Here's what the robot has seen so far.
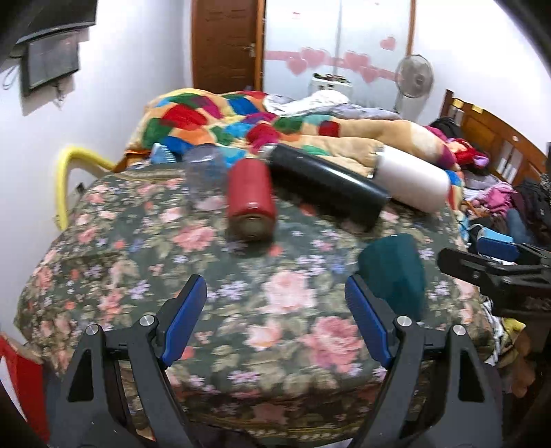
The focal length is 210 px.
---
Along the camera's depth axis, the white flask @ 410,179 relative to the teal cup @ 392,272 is farther.
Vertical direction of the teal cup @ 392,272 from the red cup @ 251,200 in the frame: down
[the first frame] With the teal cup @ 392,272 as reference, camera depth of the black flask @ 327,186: farther.
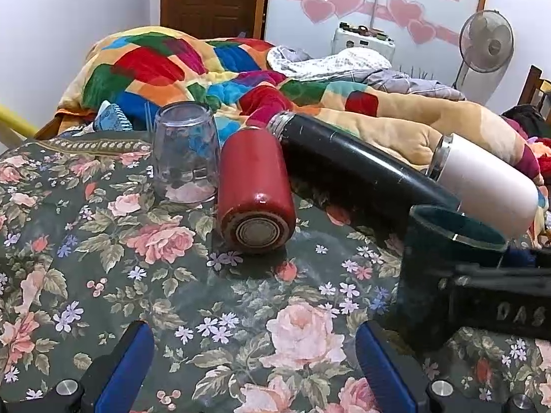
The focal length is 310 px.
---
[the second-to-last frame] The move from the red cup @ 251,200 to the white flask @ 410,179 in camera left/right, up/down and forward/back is 24.1 centimeters right, 4.3 centimeters up and 4.4 centimeters forward.
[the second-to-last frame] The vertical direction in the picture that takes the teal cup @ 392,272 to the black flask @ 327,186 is up.
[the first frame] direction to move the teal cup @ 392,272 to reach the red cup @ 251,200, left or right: left
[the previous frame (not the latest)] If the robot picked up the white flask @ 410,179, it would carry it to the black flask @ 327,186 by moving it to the left in the frame.
